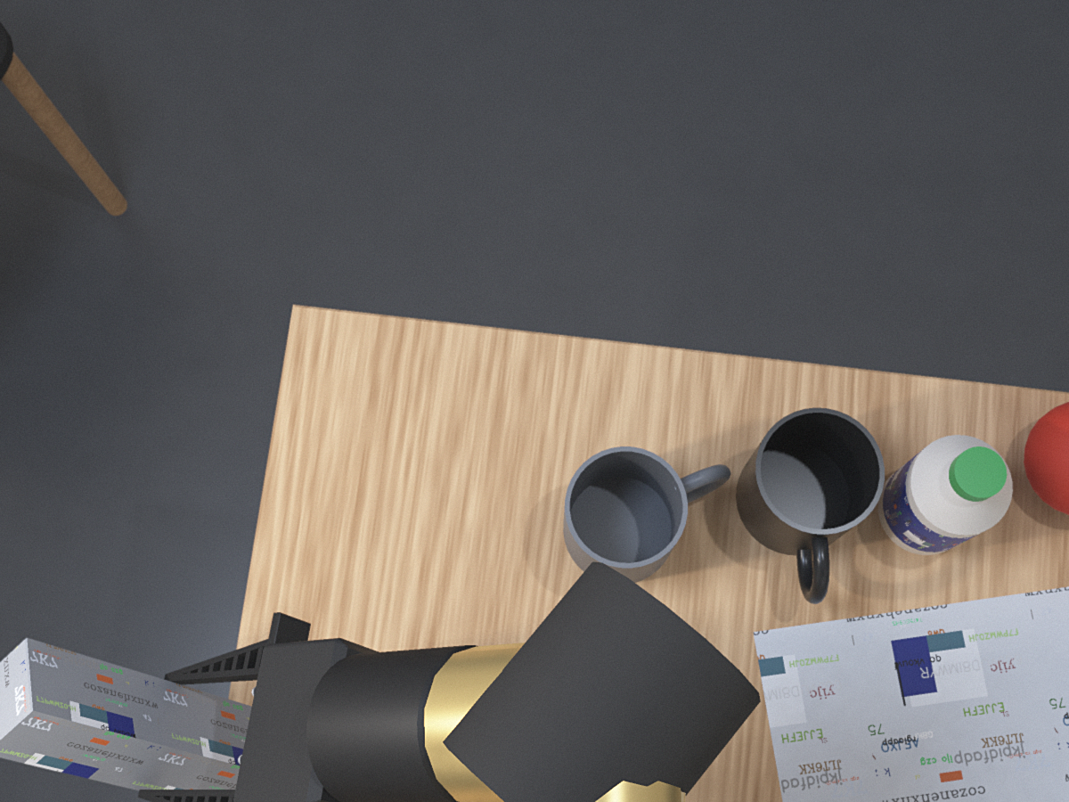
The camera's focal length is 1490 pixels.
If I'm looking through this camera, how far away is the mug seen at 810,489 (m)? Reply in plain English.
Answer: 0.981 meters, roughly.
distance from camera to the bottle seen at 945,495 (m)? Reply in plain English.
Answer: About 0.872 meters from the camera.
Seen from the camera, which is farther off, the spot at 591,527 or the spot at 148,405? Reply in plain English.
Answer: the spot at 148,405
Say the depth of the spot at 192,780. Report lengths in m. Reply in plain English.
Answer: Around 0.815 meters.
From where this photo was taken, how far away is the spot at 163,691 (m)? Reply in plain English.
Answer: Estimated at 0.811 meters.
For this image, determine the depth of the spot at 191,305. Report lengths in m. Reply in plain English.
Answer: It's 1.923 meters away.
